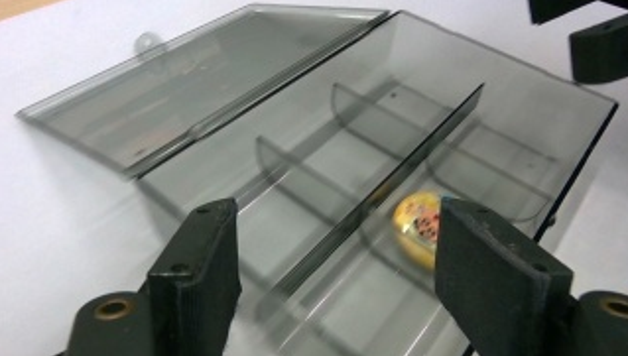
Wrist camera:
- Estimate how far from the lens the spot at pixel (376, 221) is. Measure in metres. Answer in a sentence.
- The distance from the camera to the spot at pixel (376, 221) is 0.191 m.
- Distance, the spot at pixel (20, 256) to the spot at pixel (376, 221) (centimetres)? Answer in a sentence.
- The 3D distance between the spot at pixel (20, 256) and the spot at pixel (376, 221) comes to 15.5 cm.
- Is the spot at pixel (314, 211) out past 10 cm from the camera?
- yes
